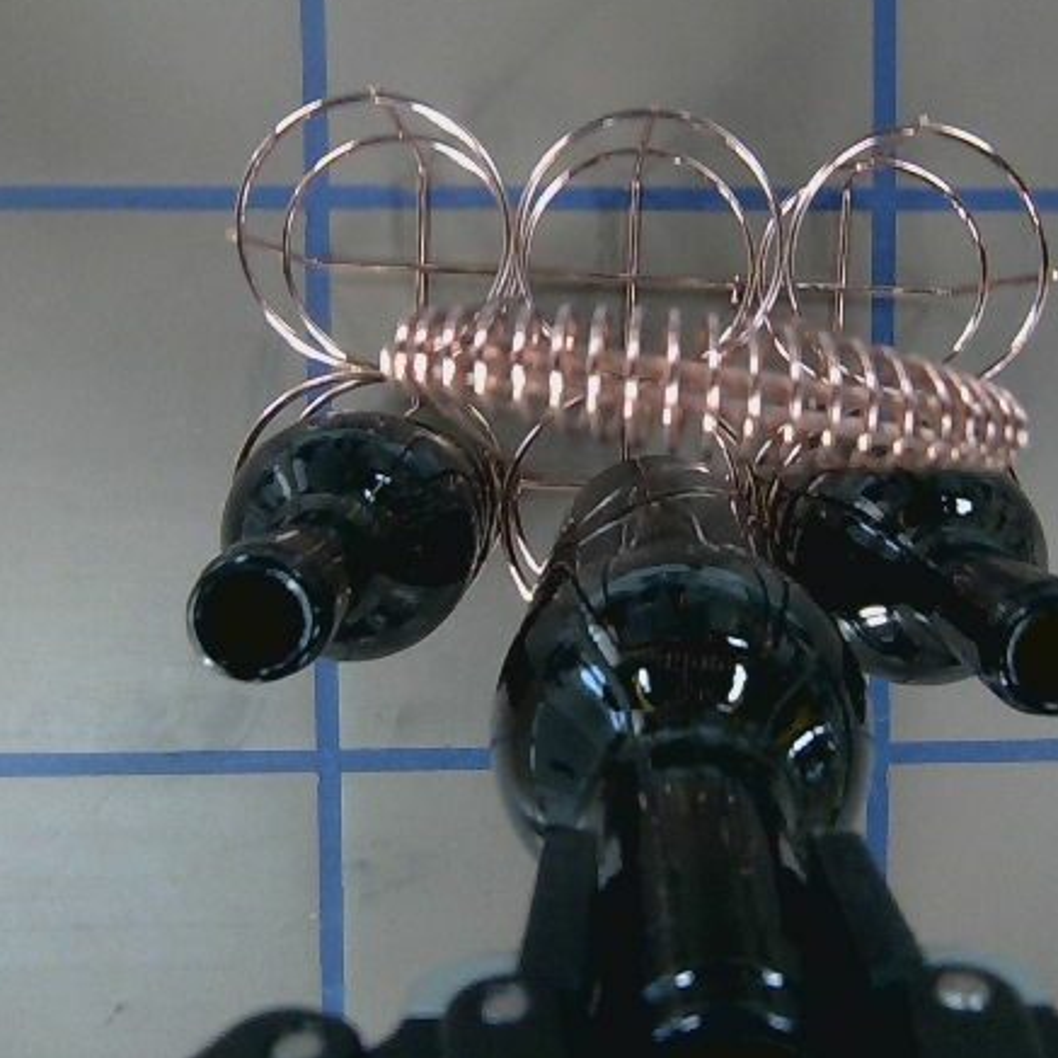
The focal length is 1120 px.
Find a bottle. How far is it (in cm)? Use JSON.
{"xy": [383, 480], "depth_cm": 30.0}
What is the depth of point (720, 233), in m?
0.474
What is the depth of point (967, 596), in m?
0.253
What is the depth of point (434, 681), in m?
0.483
